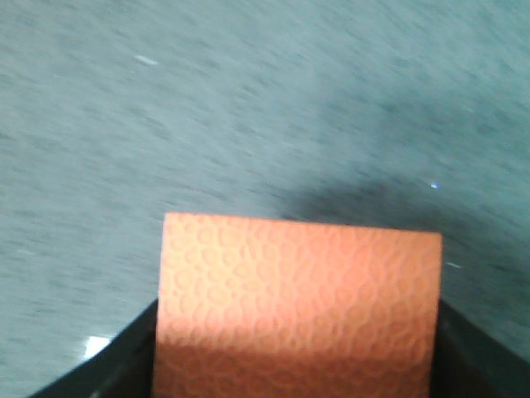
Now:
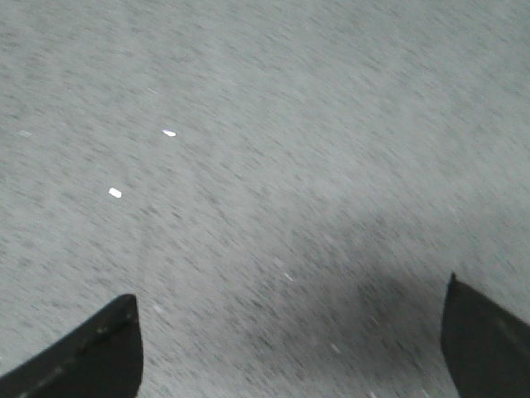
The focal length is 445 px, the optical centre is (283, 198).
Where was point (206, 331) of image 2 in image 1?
out of view
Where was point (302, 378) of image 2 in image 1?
out of view
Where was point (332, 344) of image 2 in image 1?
out of view
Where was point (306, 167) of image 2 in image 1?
out of view
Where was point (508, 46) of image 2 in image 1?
out of view
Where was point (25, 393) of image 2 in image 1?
on the gripper
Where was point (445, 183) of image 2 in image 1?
out of view
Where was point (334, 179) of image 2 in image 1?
out of view
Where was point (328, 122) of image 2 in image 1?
out of view
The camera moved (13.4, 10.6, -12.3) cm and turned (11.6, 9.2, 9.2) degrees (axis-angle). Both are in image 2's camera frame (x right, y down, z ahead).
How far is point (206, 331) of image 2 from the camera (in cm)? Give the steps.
Match in image 1: out of view, so can't triangulate
Depth ≈ 28.0 cm
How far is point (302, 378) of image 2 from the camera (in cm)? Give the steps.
Match in image 1: out of view, so can't triangulate
Depth ≈ 27.1 cm
